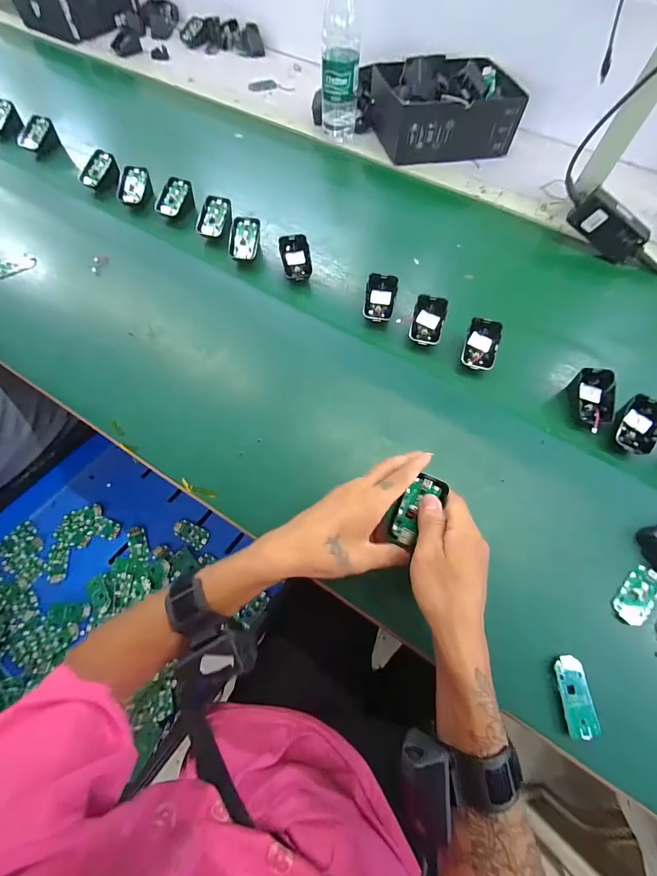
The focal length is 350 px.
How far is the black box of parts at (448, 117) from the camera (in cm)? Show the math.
Endpoints: (369, 111), (525, 111)
Real span: about 30.0 cm
Apparent span = 525 - 369 = 156 px
Depth = focal length * real span / apparent span = 350 * 30.0 / 156 = 67.3 cm
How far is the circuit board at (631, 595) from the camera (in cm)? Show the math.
Endpoints: (654, 571), (621, 622)
Real span: about 6.3 cm
Apparent span = sqrt((654 - 621)^2 + (622 - 571)^2) = 61 px
Depth = focal length * real span / apparent span = 350 * 6.3 / 61 = 36.1 cm
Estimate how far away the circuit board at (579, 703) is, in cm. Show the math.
Endpoints: (563, 654), (587, 741)
Real span: about 8.5 cm
Apparent span = sqrt((587 - 563)^2 + (741 - 654)^2) = 90 px
Depth = focal length * real span / apparent span = 350 * 8.5 / 90 = 33.1 cm
